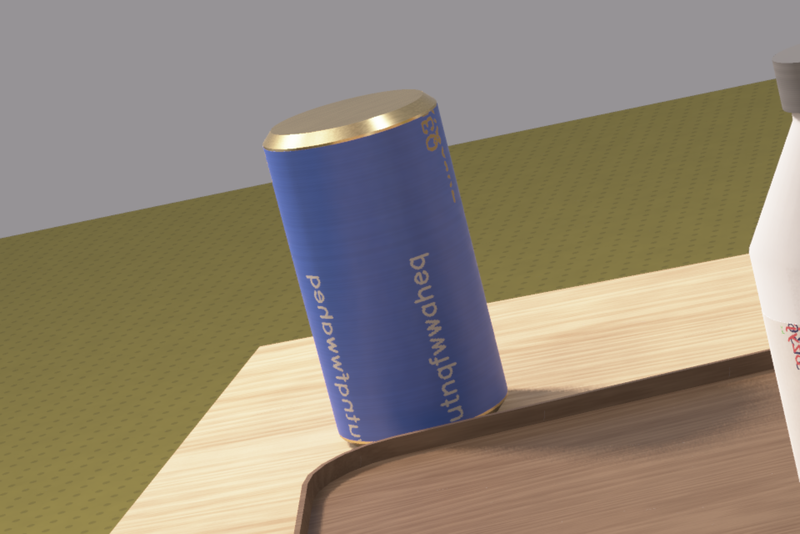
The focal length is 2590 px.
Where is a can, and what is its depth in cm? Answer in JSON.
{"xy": [386, 264], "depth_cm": 93.0}
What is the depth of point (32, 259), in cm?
552.0
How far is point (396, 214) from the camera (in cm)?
92.7
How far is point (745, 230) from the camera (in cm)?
423.6
